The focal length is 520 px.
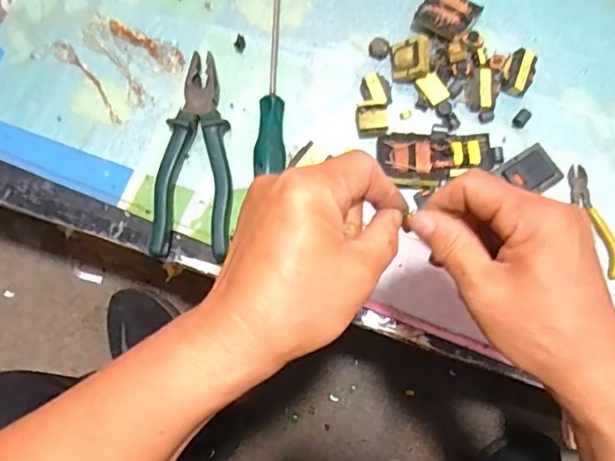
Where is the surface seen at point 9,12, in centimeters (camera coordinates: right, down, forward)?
(-30.8, -22.6, 56.1)

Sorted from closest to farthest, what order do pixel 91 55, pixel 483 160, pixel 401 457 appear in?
pixel 483 160 < pixel 91 55 < pixel 401 457

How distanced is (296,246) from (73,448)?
0.126 meters

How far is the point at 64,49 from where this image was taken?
543mm

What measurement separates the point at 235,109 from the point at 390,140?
0.514 feet

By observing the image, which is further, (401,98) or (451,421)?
(451,421)

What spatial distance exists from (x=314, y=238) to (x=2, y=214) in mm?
728

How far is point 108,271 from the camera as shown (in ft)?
2.596

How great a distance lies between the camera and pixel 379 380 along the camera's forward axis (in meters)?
0.721

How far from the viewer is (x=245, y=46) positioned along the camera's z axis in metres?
0.531

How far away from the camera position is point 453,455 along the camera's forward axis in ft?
2.255

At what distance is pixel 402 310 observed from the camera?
1.519 feet

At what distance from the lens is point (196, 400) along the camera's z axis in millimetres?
226

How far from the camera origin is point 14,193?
52.4 centimetres

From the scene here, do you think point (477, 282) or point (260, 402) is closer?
point (477, 282)

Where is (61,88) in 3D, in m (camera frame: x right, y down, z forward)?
(-0.243, -0.141, 0.535)

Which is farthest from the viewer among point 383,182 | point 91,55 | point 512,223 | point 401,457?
point 401,457

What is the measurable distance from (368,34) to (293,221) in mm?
360

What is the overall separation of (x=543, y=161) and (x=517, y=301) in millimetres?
270

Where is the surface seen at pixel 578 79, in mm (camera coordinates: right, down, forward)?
(266, -148, 494)

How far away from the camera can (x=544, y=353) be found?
0.227 meters

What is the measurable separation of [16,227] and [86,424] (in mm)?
668

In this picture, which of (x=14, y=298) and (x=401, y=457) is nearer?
(x=401, y=457)
